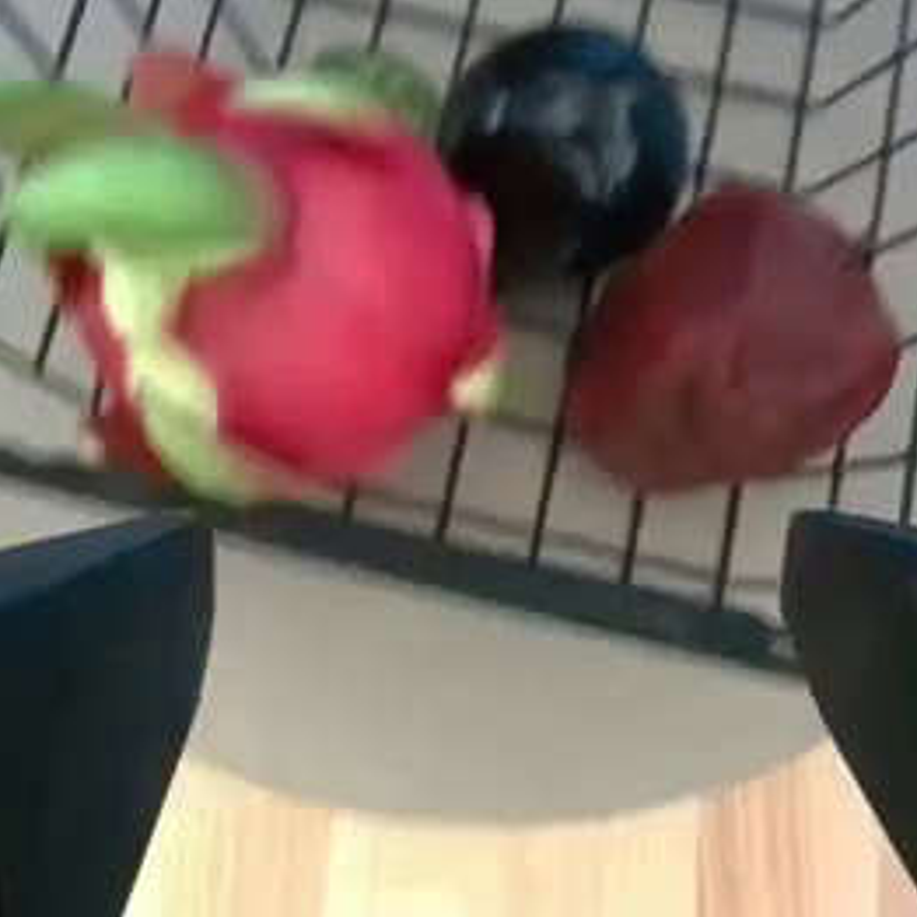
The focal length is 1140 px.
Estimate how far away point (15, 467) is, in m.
0.19
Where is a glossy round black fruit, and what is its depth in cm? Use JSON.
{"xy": [561, 131], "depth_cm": 27.8}
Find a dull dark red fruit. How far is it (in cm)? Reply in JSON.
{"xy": [736, 344], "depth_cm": 25.3}
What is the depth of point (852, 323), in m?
0.26
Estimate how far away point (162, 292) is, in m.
0.19
